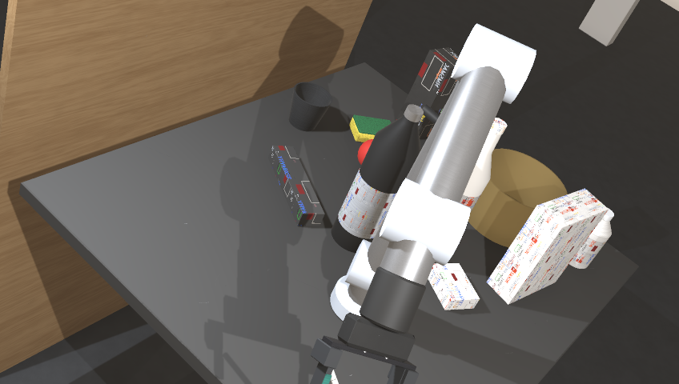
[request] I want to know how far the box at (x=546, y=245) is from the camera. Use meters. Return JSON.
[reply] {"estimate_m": 1.52}
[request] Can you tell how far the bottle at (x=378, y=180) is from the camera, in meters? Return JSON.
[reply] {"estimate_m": 1.46}
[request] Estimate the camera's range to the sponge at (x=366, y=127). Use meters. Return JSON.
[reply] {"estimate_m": 1.86}
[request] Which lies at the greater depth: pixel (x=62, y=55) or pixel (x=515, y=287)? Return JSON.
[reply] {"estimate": "pixel (x=515, y=287)"}
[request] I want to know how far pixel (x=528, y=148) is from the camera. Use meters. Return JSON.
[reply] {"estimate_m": 3.47}
